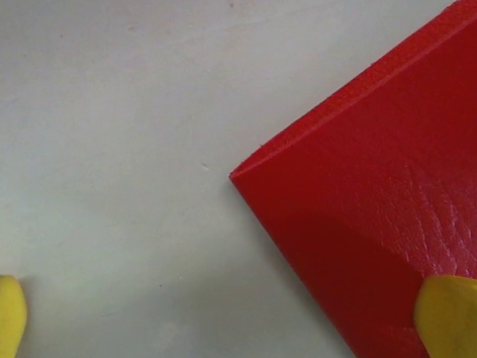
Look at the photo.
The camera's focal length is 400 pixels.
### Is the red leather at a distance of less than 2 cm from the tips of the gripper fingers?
No

